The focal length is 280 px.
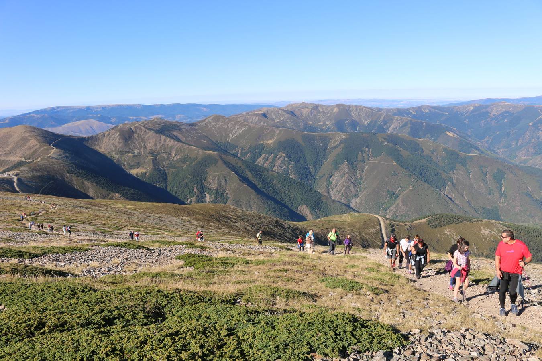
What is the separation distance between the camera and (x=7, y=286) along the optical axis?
544 inches

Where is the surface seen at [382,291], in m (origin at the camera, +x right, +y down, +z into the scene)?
(7.44, 7.42, 18.89)

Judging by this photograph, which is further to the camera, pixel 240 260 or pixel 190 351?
pixel 240 260

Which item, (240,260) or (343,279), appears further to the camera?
(240,260)

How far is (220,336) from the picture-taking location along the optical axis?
9.77 meters

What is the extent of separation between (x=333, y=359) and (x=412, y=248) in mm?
17879

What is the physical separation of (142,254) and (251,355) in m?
24.3

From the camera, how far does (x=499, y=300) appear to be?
16.5 meters

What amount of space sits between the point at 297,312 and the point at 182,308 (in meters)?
5.20

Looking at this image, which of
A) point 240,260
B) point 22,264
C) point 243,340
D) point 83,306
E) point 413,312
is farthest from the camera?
point 240,260

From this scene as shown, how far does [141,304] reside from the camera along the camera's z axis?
40.9 feet

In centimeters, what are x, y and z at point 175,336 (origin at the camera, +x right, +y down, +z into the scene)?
(-317, 518, 940)

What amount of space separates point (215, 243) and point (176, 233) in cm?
2233

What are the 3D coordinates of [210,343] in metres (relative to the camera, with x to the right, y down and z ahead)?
(-1.94, 5.27, 9.19)

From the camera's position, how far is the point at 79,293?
44.6 ft

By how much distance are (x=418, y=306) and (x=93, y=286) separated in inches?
715

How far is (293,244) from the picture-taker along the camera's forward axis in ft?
194

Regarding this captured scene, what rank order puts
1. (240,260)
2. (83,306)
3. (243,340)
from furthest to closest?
(240,260)
(83,306)
(243,340)

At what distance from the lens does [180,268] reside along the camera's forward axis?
77.1 ft

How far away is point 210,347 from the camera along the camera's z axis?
352 inches

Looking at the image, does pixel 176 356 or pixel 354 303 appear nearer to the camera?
pixel 176 356

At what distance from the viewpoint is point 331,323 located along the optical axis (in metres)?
11.2

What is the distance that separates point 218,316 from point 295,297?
5812mm
